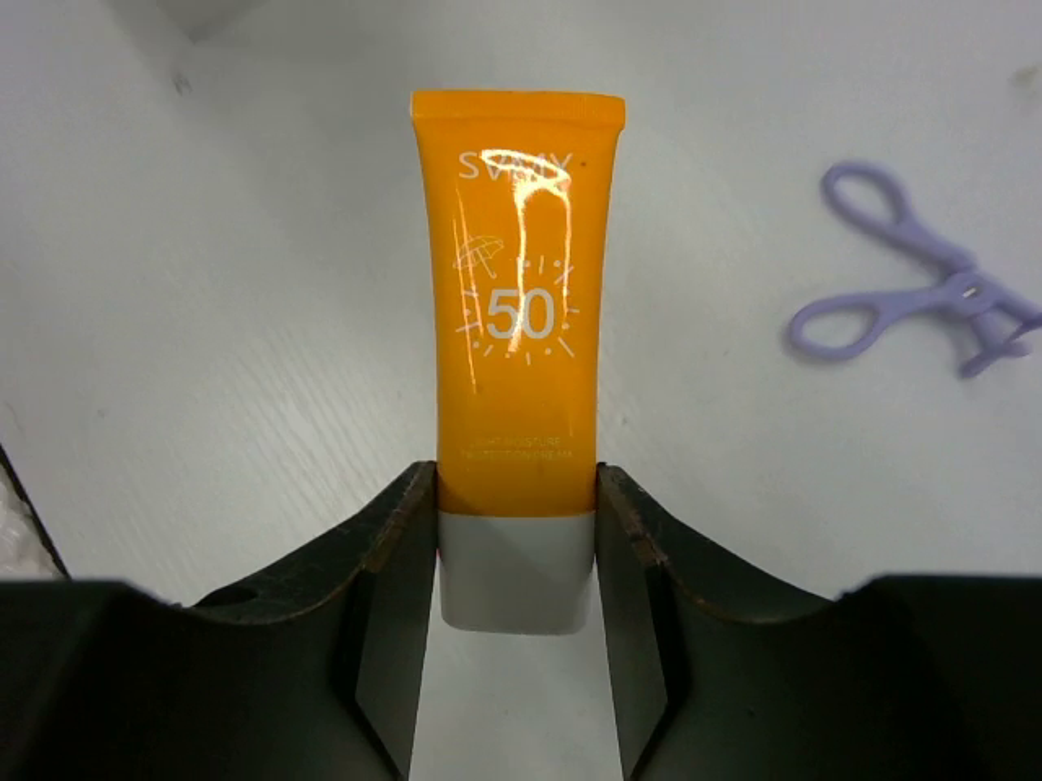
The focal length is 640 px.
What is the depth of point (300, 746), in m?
0.062
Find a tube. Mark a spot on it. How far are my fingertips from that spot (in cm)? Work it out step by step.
Where the fingertips would meet: pixel (515, 477), depth ≈ 14.9 cm
Tube: pixel (515, 163), depth ≈ 13.2 cm
Forward = object depth - fingertip depth = 13.2 - 14.9 = -1.7 cm
Right of the fingertips ≈ 0.0 cm
Down from the fingertips ≈ -6.7 cm
Straight-line distance = sqrt(forward^2 + right^2 + down^2) = sqrt((-1.7)^2 + 0.0^2 + (-6.7)^2) = 6.9 cm
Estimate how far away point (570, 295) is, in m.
0.133
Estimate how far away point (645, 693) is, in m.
0.079
